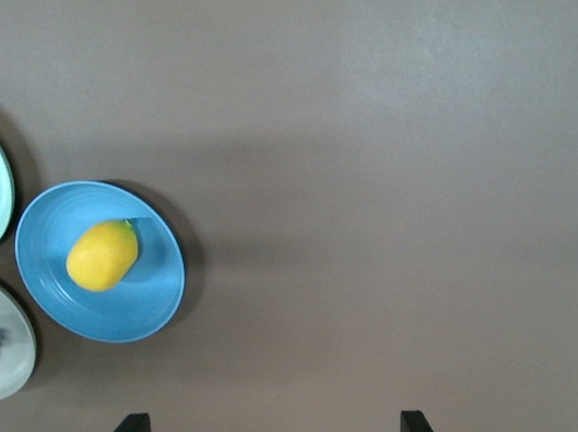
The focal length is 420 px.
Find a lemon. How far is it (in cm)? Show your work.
Pixel: (104, 251)
Opposite edges: (78, 285), (129, 224)
Span in pixels = sqrt((129 - 78)^2 + (285 - 224)^2) = 80 px
Real span ≈ 8.5 cm
Depth = focal length * real span / span in pixels = 420 * 8.5 / 80 = 44.6 cm
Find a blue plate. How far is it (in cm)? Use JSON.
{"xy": [124, 313], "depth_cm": 52.3}
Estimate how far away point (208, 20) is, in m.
0.41
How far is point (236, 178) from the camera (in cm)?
46.6
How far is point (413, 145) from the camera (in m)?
0.44
